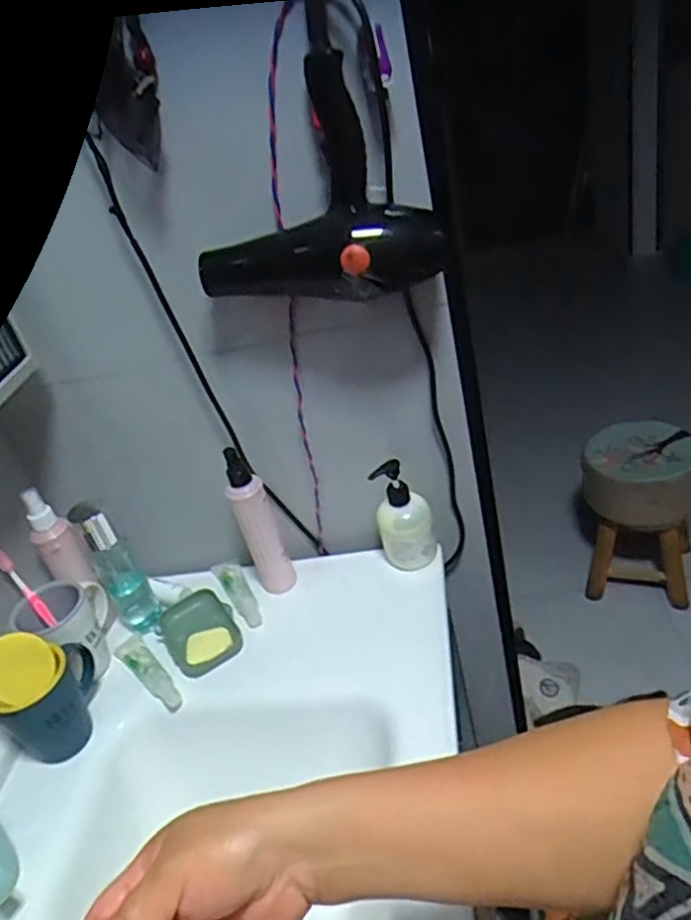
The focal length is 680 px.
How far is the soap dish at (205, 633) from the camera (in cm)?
83.0
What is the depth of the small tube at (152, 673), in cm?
80.6
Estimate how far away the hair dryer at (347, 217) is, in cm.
62.4
